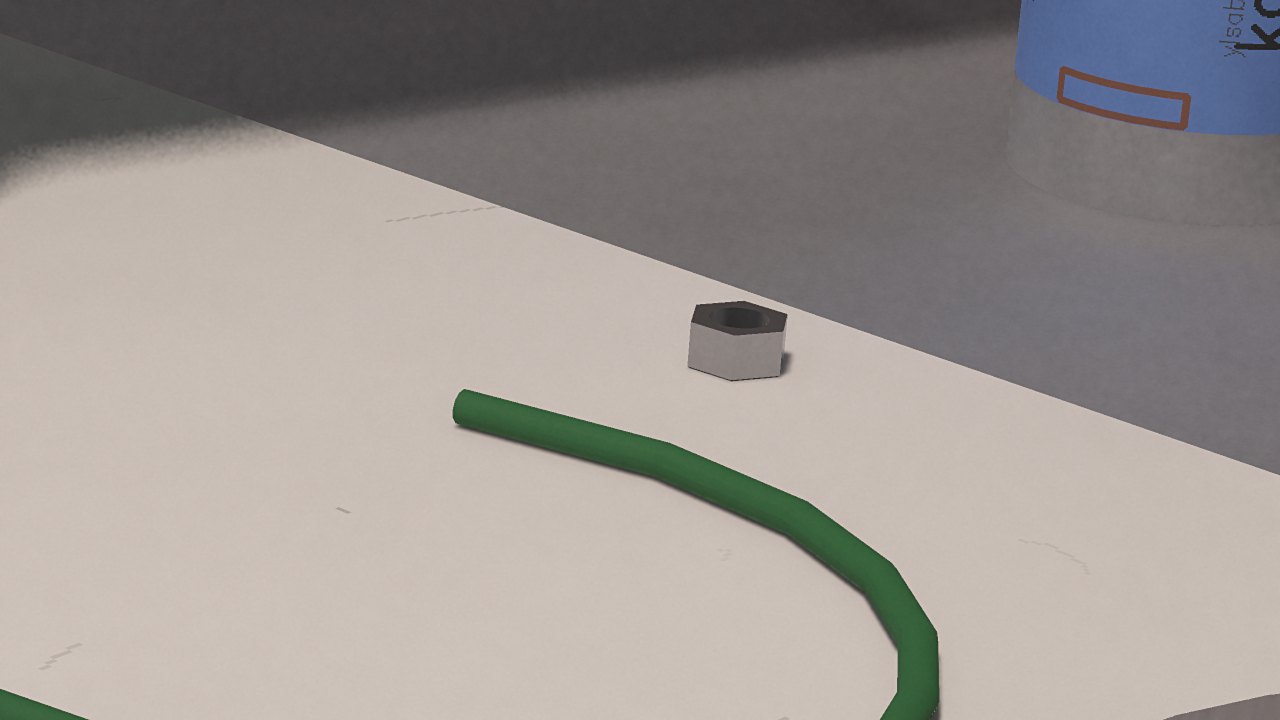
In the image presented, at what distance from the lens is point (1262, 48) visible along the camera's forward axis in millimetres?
614

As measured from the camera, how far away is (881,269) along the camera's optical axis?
592mm

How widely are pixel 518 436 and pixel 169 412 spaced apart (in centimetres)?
4.6

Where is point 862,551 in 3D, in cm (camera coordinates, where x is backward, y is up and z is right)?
(-47.5, -2.3, 2.7)

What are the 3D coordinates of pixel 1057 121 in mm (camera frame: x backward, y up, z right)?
(-630, 38, 67)

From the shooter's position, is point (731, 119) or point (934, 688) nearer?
point (934, 688)

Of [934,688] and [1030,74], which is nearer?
[934,688]

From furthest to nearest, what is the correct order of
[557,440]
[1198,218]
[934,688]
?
[1198,218] → [557,440] → [934,688]

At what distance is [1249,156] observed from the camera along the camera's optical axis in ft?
2.035

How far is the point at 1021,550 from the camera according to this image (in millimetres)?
491

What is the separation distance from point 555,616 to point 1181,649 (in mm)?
74

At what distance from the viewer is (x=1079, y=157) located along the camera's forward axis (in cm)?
62.7

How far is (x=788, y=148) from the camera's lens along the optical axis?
647 mm

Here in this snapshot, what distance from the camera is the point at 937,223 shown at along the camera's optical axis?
24.20 inches

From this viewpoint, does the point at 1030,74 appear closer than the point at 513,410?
No

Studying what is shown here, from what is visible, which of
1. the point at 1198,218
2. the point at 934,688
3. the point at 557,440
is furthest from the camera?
the point at 1198,218

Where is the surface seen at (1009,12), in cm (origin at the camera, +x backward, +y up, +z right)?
(-73.8, 6.5, 6.9)

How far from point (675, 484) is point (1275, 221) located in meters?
0.162

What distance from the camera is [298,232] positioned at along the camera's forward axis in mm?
587

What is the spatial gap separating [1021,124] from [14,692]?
0.838 feet

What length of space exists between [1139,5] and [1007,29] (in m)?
0.113

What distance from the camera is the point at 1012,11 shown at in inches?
29.08
